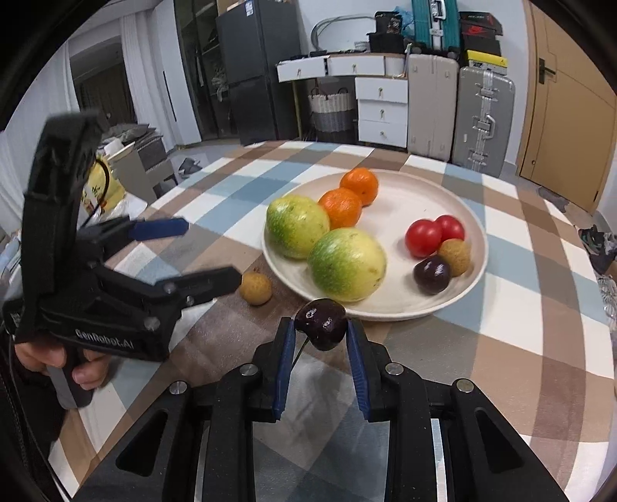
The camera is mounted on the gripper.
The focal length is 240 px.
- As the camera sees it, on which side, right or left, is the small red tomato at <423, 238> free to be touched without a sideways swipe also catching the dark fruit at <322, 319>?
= right
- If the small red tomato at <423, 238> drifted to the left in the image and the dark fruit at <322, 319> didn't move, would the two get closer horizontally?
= yes
